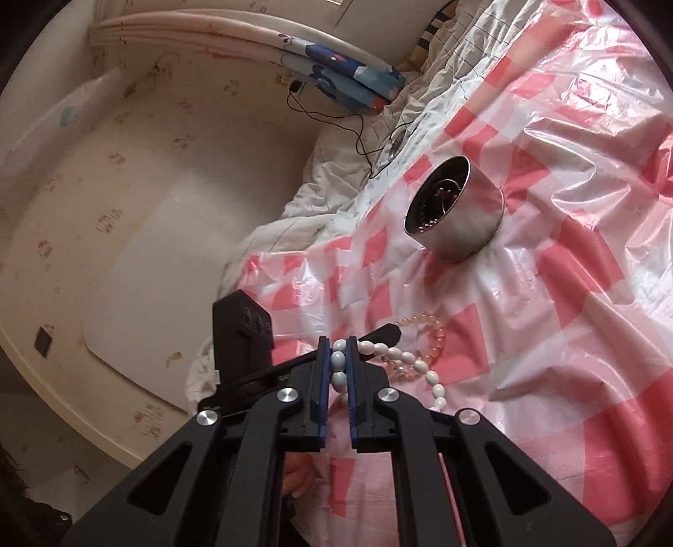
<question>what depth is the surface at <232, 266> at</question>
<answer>Around 0.599 meters.</answer>
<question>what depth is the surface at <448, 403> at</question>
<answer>Around 0.152 meters.</answer>
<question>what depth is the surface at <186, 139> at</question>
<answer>Around 0.956 meters.</answer>
